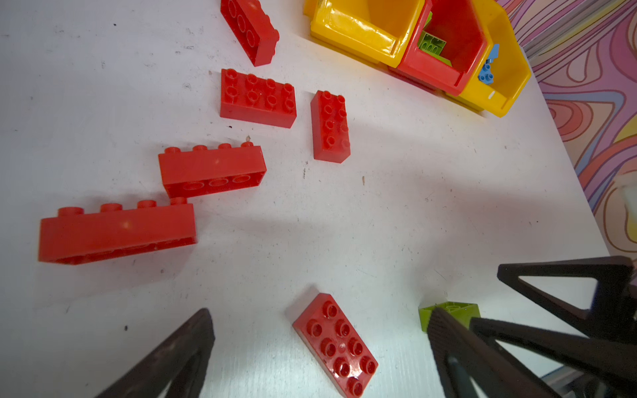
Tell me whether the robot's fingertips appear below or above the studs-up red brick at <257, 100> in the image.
In the image, the robot's fingertips are below the studs-up red brick at <257, 100>.
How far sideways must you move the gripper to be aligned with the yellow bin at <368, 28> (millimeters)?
58 mm right.
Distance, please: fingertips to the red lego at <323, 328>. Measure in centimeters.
The red lego at <323, 328> is 7.7 cm away.
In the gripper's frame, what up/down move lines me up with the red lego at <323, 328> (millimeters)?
The up/down offset of the red lego at <323, 328> from the tool axis, in the gripper's own frame, is 64 mm down.
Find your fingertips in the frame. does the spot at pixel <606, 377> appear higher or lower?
The spot at pixel <606, 377> is lower in the frame.
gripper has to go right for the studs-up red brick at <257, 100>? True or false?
False
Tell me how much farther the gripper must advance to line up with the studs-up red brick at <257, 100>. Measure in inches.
That'd be 5.4 in.
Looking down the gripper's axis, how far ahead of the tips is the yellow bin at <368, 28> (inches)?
Looks like 9.6 in.
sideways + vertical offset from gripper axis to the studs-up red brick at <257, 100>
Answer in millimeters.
Move the gripper 50 mm left and 71 mm up.
